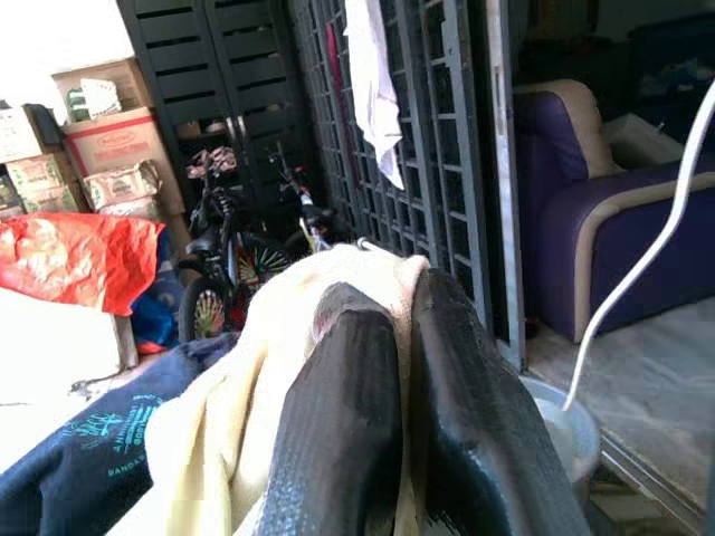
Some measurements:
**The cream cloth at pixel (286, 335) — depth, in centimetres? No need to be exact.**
About 11 cm.

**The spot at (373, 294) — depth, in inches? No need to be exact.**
About 4 in.

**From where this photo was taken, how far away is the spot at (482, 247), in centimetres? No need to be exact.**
About 122 cm.

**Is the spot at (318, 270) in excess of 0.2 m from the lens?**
No.

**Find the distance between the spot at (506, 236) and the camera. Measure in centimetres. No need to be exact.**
About 129 cm.

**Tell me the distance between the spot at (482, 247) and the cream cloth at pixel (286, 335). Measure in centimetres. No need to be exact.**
About 116 cm.

